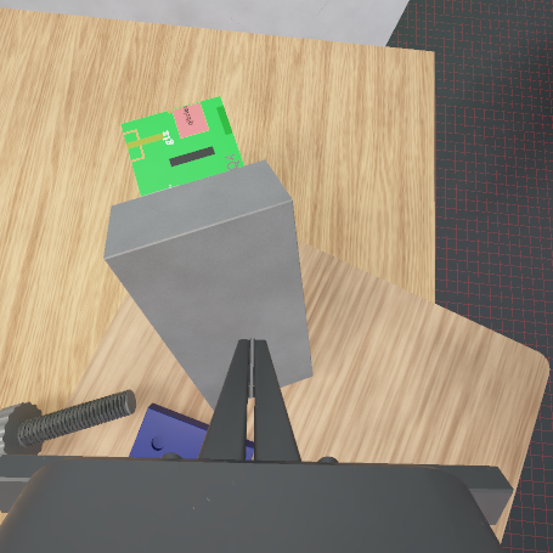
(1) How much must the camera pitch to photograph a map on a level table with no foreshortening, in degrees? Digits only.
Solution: 7
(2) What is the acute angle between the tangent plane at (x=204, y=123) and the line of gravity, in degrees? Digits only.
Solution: 90
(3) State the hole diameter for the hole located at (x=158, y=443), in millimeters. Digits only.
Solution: 9
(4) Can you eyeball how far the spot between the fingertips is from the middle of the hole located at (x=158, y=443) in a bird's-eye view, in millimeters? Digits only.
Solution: 98
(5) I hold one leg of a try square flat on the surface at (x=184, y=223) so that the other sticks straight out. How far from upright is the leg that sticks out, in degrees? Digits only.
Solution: 38
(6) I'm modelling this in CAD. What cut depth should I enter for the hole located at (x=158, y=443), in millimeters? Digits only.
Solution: 3
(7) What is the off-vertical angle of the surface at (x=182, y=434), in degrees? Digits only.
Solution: 90
